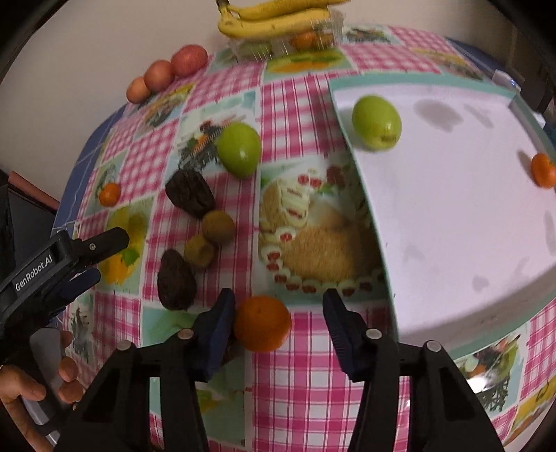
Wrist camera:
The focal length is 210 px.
Operator: Find the depth of the green fruit at pixel x=377, y=122. In m, please. Answer in JSON.
Robot: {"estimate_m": 0.120}
Operator: Find the depth of the white tray at pixel x=452, y=226. In m, please. Answer in JSON.
Robot: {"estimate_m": 0.116}
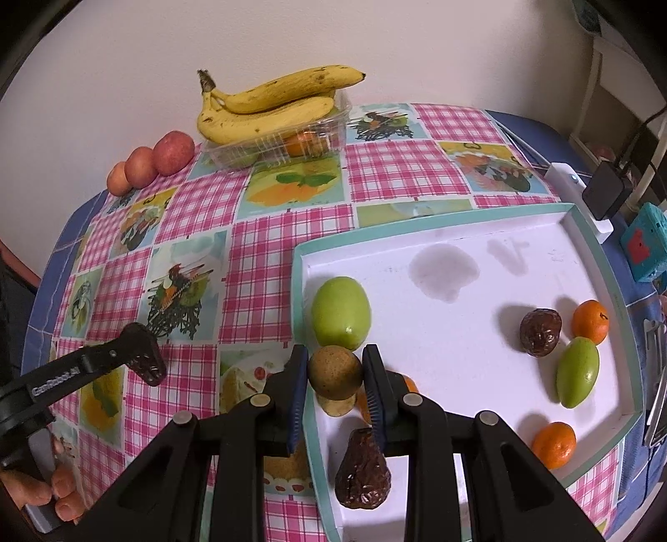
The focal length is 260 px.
Operator: Find the depth of the round brown fruit at pixel x=334, y=372. In m, please. Answer in JSON.
Robot: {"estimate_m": 0.104}
Operator: Find the depth of the green fruit at pixel x=341, y=313. In m, please. Answer in JSON.
Robot: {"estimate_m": 0.151}
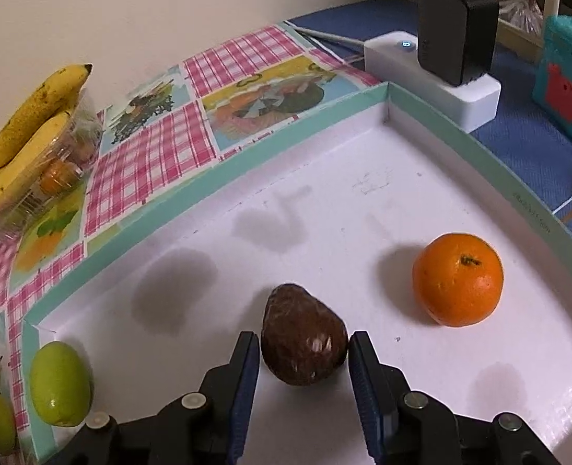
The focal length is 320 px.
Operator: Find the depth of the black charger at pixel x=457, y=33. In m, please. Answer in JSON.
Robot: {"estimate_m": 0.145}
Operator: Find the depth of the white power strip at pixel x=426, y=86. In m, please. Answer in JSON.
Robot: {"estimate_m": 0.194}
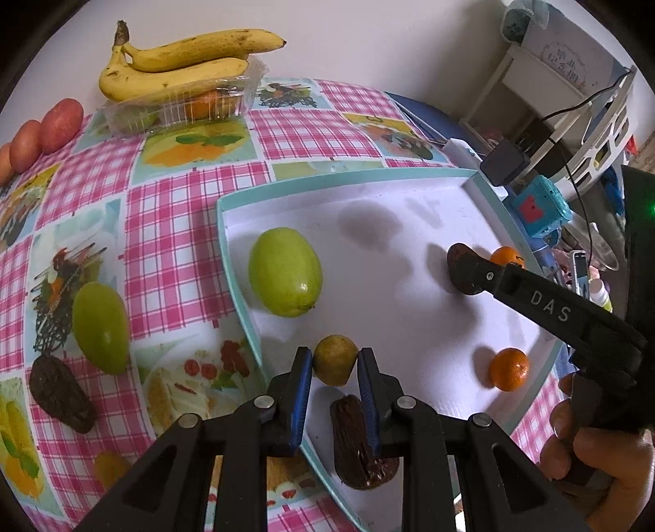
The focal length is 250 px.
Operator: Find the depth of the checked pink tablecloth at pixel x=172, y=229. In m, please. Answer in JSON.
Robot: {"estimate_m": 0.148}
Operator: Find the depth of the spot at x=497, y=138. In m, please. Answer in JSON.
Robot: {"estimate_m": 0.408}
